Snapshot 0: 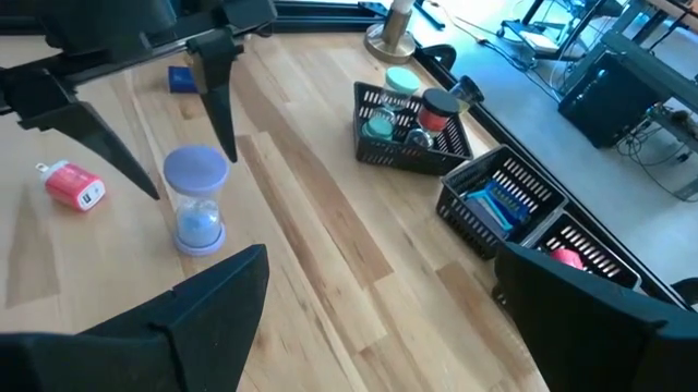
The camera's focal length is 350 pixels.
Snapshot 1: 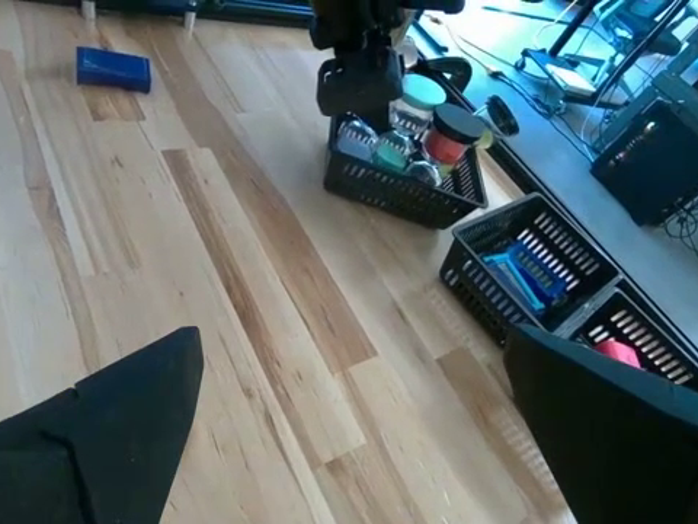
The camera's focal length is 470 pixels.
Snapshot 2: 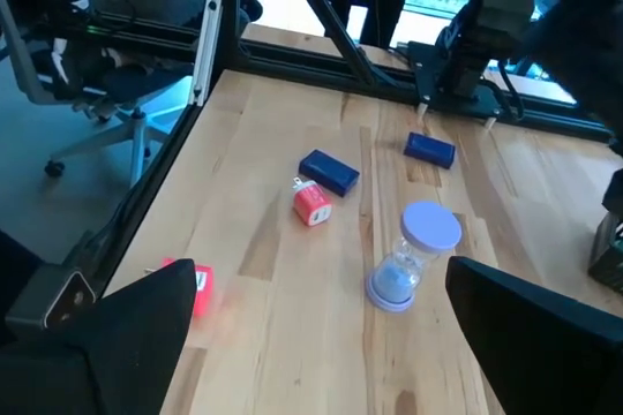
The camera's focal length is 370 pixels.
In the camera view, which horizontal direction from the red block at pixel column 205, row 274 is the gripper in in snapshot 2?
right

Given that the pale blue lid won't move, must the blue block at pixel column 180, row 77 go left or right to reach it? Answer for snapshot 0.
right

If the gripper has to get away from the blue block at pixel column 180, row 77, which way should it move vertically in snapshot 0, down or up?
down

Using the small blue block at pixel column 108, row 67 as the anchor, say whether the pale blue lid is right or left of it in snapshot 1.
right

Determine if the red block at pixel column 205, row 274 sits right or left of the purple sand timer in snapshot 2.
left

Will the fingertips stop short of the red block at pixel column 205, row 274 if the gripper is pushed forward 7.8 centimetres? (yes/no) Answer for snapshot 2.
Yes

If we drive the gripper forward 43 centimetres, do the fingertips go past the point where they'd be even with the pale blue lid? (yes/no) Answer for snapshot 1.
Yes

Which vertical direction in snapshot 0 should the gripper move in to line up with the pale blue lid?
up

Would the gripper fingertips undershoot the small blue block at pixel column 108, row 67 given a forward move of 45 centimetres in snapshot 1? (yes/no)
No

